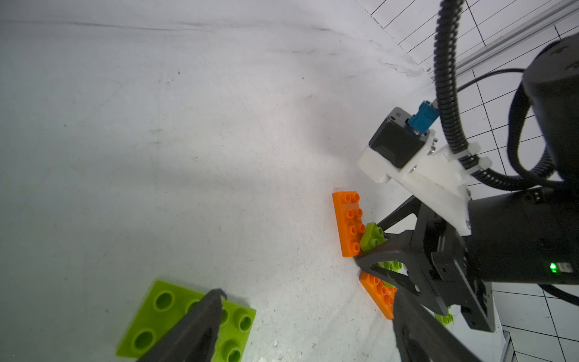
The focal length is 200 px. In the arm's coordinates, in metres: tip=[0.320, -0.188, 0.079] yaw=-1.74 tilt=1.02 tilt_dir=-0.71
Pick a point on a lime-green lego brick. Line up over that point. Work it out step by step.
Lime-green lego brick: at (169, 300)
Where the gripper would land: (239, 284)
Gap right in the image ≈ -0.043 m
Gap up in the image ≈ -0.003 m
Image right, in the arm's axes = (cos(yaw), sin(yaw)) = (cos(-1.74), sin(-1.74)) = (-0.168, -0.986)
Image up, in the arm's axes = (-sin(yaw), cos(yaw)) = (0.986, -0.168)
Move = gap right × image right + gap up × image up = -0.043 × (-0.168, -0.986) + (-0.003) × (0.986, -0.168) = (0.004, 0.043) m
New position = tip + move = (0.320, -0.188) + (0.004, 0.043) = (0.324, -0.145) m
Distance to move = √(0.004² + 0.043²) = 0.043 m
Lined up before the move (within 0.02 m)? 0.043 ≥ 0.02, so no
